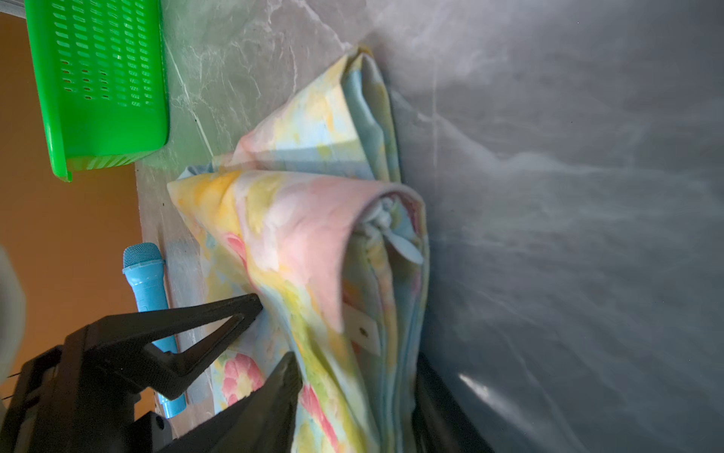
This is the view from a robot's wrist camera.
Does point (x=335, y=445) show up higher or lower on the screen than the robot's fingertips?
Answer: Lower.
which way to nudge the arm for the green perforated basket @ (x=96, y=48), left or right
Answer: Left.
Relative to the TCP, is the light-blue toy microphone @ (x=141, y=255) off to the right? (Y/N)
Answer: N.
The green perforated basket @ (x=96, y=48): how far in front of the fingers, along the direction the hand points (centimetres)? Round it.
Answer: 23 cm.
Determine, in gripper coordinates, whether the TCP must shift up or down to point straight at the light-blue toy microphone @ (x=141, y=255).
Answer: Down.
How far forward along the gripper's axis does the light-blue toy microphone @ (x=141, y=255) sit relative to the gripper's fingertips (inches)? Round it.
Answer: 10 in.
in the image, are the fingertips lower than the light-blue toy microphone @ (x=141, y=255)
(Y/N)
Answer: Y.
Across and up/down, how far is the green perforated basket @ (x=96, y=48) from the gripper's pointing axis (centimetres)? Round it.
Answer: Left by 26 cm, up by 12 cm.
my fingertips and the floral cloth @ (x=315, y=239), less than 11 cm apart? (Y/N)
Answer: Y.
